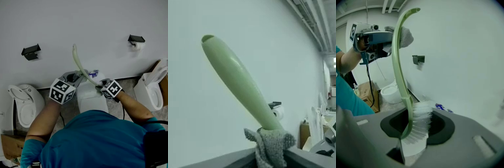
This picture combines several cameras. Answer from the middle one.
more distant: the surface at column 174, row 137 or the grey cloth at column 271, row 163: the surface at column 174, row 137
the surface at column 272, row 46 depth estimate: 106.1 cm
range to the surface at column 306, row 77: 191.2 cm
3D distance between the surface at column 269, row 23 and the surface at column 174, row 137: 120.3 cm
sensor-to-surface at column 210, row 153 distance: 50.1 cm
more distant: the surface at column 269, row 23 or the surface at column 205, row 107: the surface at column 269, row 23
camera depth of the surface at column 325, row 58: 440.0 cm
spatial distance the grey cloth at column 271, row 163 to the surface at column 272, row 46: 109.5 cm
